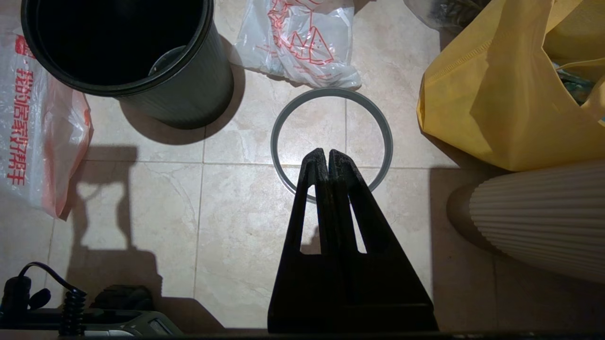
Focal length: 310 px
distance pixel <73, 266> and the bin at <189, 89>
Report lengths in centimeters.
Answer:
Best guess: 46.5 centimeters.
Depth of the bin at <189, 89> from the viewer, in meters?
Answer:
Maybe 0.476 meters.
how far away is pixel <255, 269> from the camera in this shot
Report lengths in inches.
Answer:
24.3 inches or so.
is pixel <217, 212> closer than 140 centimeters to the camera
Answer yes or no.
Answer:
yes
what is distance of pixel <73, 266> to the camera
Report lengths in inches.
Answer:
Depth: 24.4 inches.
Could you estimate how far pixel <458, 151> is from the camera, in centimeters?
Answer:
Close to 64.1 centimeters.
